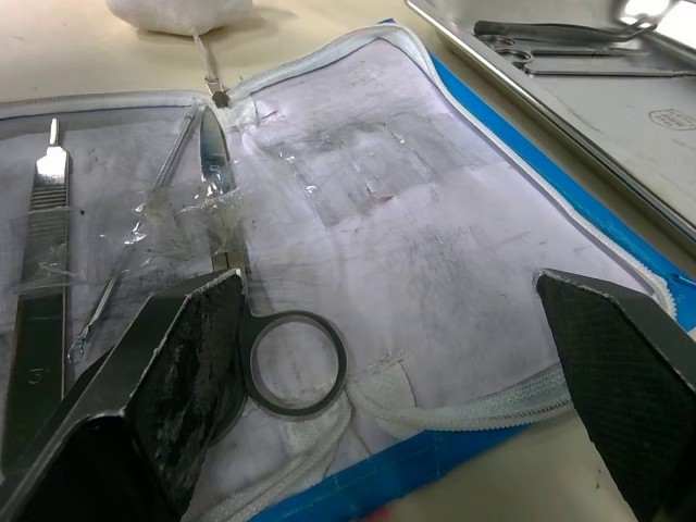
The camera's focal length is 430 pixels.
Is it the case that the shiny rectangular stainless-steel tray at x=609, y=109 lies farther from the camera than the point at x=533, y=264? Yes
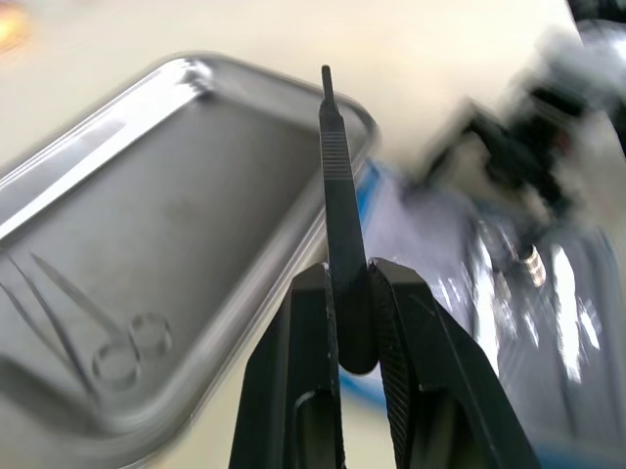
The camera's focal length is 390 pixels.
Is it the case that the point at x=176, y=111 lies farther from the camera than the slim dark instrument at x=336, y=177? Yes
